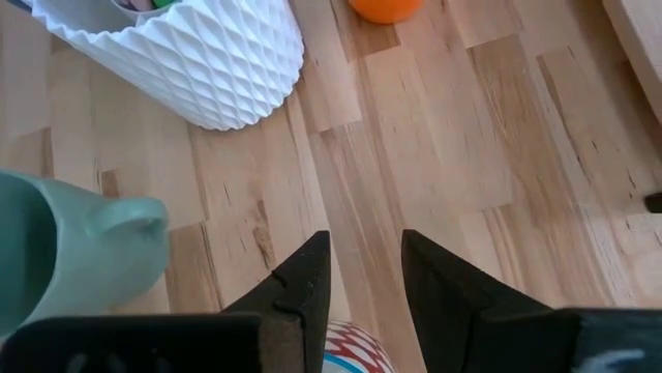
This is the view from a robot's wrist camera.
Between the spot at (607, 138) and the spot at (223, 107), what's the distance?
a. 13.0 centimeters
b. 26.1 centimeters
b
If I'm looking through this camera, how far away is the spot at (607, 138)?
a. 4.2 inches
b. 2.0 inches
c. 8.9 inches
c
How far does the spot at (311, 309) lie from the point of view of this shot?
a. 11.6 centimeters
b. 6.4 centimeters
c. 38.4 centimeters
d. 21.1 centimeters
b
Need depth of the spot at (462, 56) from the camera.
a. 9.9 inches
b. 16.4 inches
a
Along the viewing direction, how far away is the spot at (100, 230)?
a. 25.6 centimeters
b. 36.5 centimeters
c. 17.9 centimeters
c
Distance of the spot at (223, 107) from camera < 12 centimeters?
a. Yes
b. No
b
